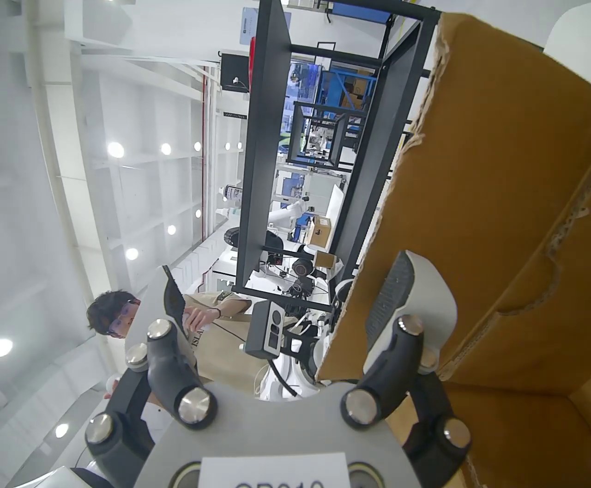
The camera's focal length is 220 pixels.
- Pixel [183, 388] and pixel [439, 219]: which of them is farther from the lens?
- Pixel [439, 219] lies farther out.
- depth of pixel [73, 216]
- 3372 mm or so.
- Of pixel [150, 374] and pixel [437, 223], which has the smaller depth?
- Pixel [150, 374] is the nearer one.
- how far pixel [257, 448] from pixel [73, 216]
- It comes to 4732 mm.
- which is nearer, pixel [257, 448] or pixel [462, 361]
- Pixel [257, 448] is the nearer one.
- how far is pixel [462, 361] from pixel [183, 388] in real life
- Approximately 203 mm.
